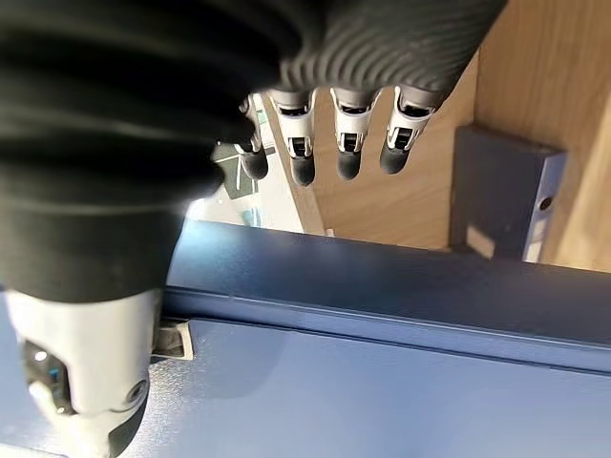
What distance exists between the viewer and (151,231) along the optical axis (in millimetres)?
71

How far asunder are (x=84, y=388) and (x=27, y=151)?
7.6 cm

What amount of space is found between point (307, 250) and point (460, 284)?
5.8 centimetres

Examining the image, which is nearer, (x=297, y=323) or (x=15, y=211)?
(x=15, y=211)

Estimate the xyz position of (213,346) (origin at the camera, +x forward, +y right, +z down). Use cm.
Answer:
(11.1, -2.9, 3.8)

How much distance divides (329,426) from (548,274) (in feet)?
0.371

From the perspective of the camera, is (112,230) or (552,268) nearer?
(112,230)

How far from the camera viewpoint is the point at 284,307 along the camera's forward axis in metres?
0.099

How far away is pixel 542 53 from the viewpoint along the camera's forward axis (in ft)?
1.436

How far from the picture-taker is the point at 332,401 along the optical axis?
0.122m

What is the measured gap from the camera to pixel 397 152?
14.7 cm

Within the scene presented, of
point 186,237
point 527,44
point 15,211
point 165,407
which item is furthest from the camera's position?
point 527,44

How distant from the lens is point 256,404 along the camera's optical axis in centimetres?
12.6

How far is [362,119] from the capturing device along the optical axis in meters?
0.128

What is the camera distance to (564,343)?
9.5cm

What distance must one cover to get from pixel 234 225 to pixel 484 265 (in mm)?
112

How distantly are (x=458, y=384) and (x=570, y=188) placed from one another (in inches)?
20.49

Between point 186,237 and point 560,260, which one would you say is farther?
point 560,260

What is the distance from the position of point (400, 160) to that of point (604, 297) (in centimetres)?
9.6

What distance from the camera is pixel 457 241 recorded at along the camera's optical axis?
0.736 meters

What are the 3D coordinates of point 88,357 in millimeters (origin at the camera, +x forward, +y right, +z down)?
(85, -58, 32)

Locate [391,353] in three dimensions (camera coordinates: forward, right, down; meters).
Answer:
(0.104, 0.035, 0.038)

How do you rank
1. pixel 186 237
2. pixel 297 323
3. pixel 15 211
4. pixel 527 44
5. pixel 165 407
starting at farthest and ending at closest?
pixel 527 44 → pixel 165 407 → pixel 186 237 → pixel 297 323 → pixel 15 211
